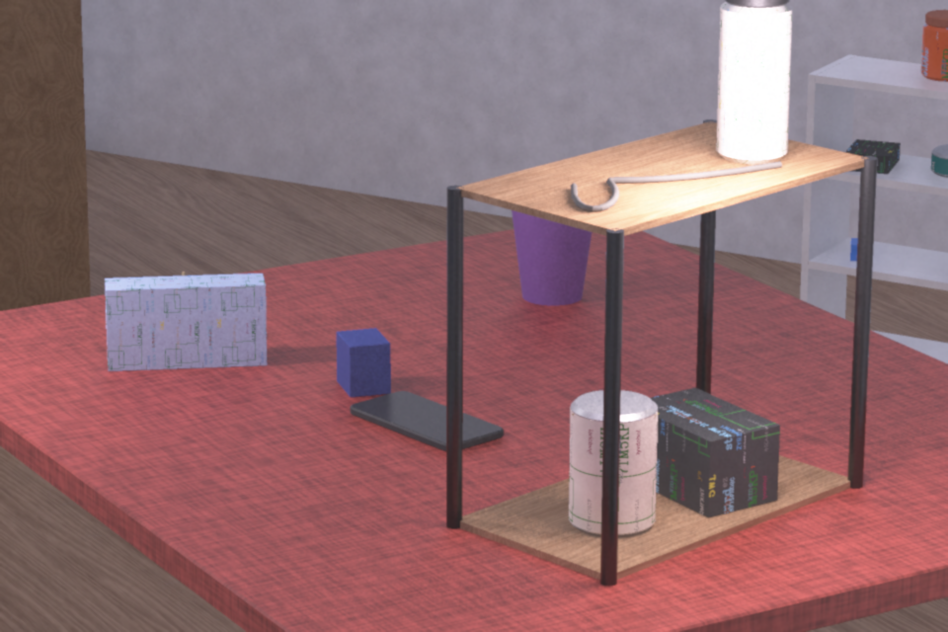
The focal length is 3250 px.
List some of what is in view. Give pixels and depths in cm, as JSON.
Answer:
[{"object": "box", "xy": [186, 322], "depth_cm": 319.5}, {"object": "block", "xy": [363, 362], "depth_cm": 312.2}]

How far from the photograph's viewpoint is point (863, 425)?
9.455 ft

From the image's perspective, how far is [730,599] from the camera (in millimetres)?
2652

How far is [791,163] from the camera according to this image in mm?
2796

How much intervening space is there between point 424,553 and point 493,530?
6.9cm

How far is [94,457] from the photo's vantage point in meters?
2.97

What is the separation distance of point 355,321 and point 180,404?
1.009 ft

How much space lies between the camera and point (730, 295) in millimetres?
3452

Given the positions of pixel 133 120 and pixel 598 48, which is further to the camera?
pixel 133 120

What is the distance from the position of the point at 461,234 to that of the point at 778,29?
32.2cm

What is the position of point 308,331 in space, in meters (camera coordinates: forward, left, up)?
(3.327, 0.169, -0.016)

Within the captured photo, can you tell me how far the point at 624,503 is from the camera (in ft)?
9.03

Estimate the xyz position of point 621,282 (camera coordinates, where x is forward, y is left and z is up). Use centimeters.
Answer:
(260.2, -11.8, 2.6)

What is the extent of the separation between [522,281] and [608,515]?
0.80 meters

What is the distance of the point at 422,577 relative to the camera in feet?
8.84

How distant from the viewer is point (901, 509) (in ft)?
9.36
